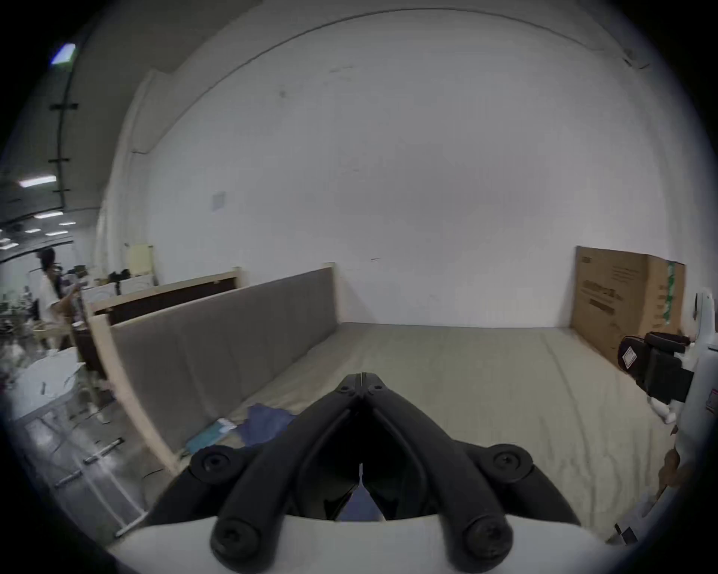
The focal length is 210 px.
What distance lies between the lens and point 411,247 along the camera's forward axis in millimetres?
1127

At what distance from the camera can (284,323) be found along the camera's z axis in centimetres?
80.5

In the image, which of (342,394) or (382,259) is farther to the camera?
(382,259)

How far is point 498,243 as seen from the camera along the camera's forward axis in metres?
0.973

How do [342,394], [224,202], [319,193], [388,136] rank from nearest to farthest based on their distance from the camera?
[342,394] → [388,136] → [319,193] → [224,202]

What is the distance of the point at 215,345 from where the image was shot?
19.74 inches

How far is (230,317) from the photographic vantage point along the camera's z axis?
0.562m

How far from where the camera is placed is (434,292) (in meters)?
1.135

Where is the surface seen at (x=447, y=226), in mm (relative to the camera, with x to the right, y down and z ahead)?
(469, -328, 1044)

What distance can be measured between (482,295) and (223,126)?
2.527m

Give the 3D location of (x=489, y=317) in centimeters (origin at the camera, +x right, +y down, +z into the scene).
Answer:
(73.4, 16.8, 105.5)

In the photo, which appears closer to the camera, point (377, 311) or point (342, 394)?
point (342, 394)

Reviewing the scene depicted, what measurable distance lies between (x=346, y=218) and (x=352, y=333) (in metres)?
0.659

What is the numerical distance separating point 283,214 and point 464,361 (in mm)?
1346

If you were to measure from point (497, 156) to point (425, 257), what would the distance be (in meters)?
0.730

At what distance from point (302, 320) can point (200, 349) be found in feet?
1.647

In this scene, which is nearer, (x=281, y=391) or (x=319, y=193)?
(x=281, y=391)

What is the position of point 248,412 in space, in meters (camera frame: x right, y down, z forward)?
(-0.334, 0.374, 0.511)

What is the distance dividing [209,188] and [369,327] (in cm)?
184.0

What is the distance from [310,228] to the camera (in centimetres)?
128.1

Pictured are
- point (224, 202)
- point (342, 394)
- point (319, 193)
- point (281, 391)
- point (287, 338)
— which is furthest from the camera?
point (224, 202)

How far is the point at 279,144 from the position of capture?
1.222 metres

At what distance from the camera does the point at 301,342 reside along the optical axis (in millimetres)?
905
